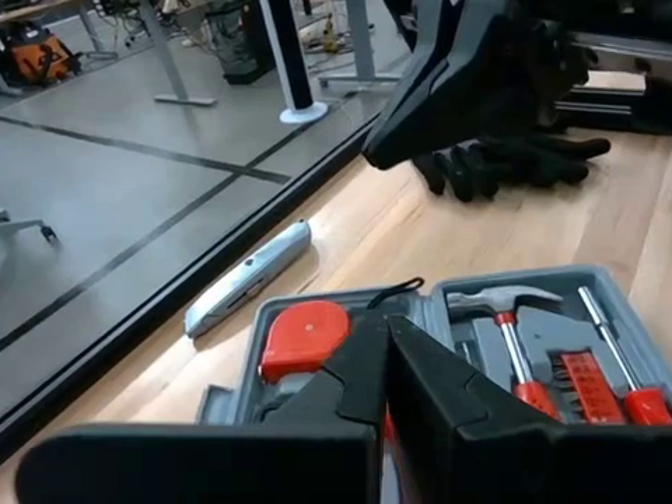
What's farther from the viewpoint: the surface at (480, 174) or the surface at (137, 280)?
the surface at (137, 280)
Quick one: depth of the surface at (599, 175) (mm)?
440 mm
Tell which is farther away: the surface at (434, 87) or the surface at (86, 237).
the surface at (86, 237)
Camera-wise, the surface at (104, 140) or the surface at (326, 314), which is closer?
the surface at (326, 314)
